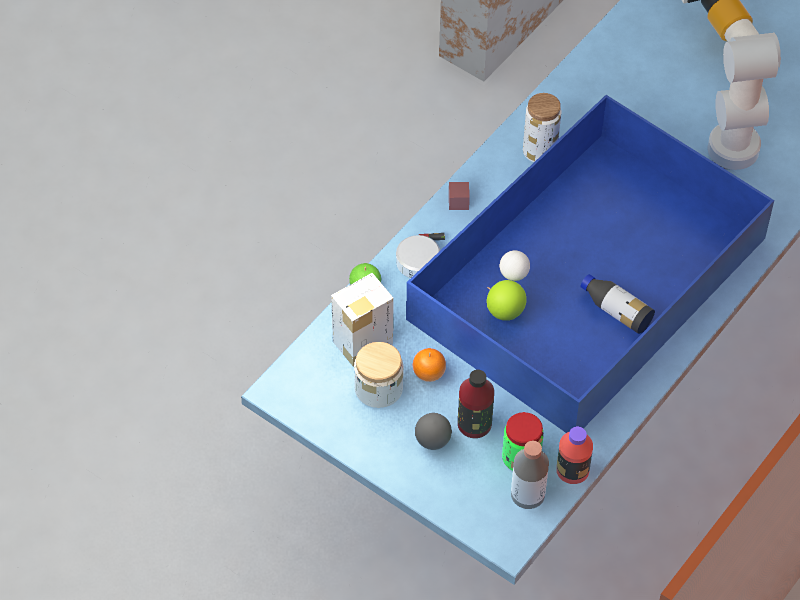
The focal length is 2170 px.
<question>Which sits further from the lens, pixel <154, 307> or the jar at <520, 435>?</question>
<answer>pixel <154, 307></answer>
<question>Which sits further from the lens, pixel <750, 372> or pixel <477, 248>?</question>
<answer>pixel <750, 372></answer>
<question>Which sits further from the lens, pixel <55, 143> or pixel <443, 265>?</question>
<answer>pixel <55, 143></answer>
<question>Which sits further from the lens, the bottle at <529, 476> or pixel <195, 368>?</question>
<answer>pixel <195, 368></answer>
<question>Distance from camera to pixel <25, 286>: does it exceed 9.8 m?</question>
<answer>no</answer>
